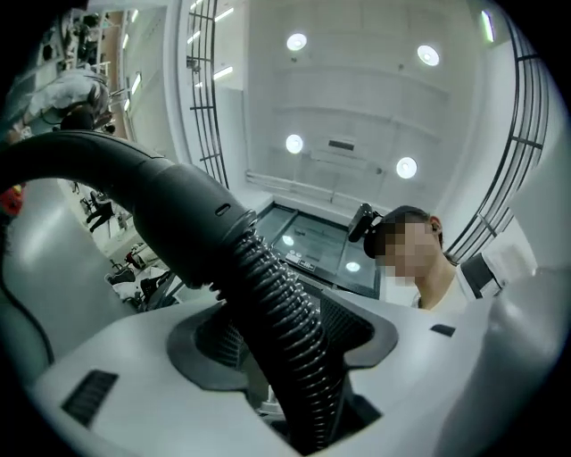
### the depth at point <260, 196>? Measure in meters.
Roughly 4.255 meters

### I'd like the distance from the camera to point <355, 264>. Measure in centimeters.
Roughly 286.2 centimeters

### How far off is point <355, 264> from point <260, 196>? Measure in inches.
Roughly 131.4 inches

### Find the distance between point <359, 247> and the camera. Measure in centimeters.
Roughly 324.3 centimeters

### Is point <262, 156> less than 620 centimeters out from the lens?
Yes

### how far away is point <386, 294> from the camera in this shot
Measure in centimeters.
Roughly 186.8 centimeters

